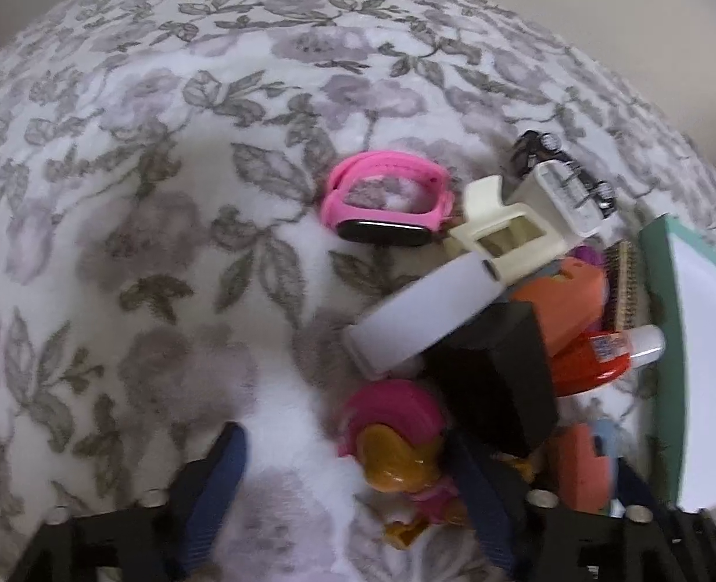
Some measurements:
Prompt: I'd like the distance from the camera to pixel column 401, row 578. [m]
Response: around 0.113 m

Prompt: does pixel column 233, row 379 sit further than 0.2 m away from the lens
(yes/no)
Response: no

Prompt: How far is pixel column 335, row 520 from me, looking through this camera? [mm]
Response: around 120 mm

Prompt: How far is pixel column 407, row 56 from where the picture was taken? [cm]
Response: around 23.2 cm

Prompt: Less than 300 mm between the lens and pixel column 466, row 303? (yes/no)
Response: yes

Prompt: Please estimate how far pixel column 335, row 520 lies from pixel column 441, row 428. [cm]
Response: around 5.8 cm

